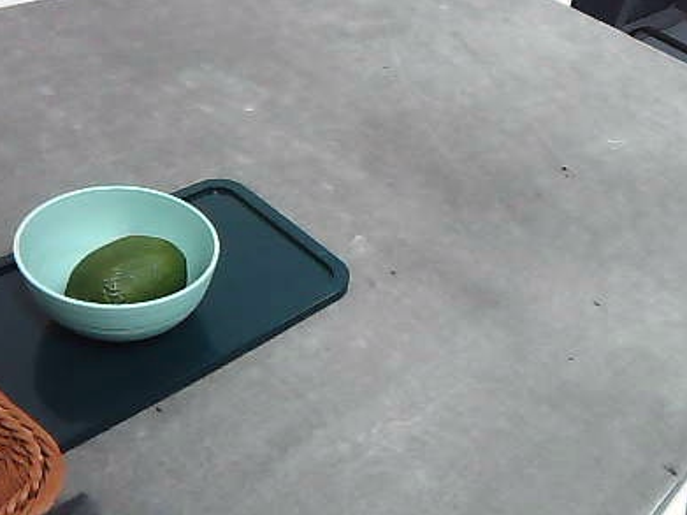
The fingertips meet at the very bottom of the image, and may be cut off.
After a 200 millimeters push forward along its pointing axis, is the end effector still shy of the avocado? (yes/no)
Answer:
yes
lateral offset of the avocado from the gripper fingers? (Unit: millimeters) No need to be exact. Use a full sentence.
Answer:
Laterally, the avocado lies away from the gripper tips by 168 millimeters to the left.
